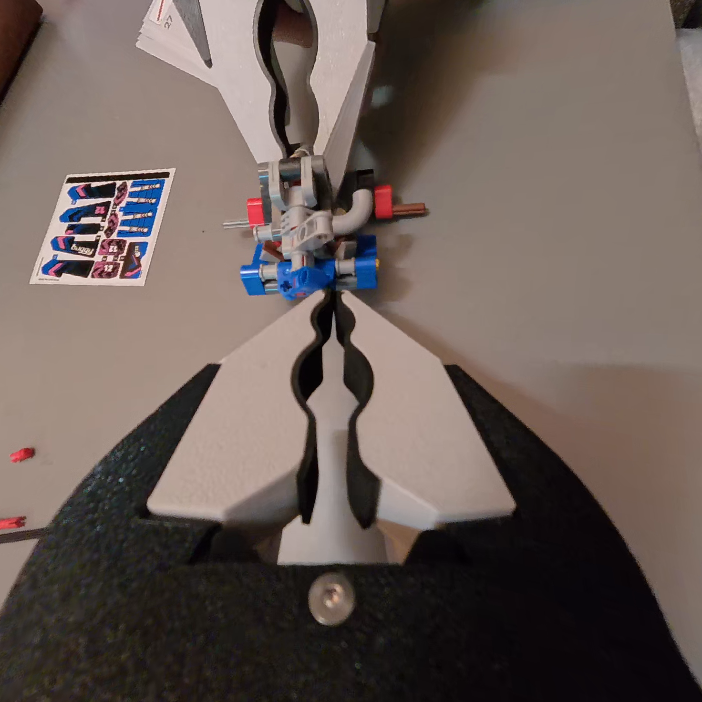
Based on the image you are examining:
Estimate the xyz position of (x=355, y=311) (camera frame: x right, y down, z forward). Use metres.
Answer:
(0.001, -0.013, 0.118)

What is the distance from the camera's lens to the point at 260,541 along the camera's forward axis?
0.073 meters

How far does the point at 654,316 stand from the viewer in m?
0.161

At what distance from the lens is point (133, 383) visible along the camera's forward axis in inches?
7.86

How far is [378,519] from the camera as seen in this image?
76 millimetres

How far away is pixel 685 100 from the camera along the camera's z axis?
0.180 metres

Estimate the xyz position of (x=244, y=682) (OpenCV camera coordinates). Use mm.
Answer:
(-12, 37, 44)

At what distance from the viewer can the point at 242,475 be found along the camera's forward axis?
0.231 ft

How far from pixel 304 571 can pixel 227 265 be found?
0.182 metres

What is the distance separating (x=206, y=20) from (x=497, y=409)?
16.8cm

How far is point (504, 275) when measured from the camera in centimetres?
17.7

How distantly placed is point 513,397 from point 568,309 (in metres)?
0.045

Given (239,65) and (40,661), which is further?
(239,65)

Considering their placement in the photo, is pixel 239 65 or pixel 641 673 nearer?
pixel 641 673

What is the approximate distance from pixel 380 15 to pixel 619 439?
0.180m

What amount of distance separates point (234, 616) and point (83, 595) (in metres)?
0.023

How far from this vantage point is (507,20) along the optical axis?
0.210 metres

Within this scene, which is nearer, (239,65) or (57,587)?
(57,587)

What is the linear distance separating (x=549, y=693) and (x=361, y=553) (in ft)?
0.410

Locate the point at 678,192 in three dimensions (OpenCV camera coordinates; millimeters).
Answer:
(143, -70, 171)

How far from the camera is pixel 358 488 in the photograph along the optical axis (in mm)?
75
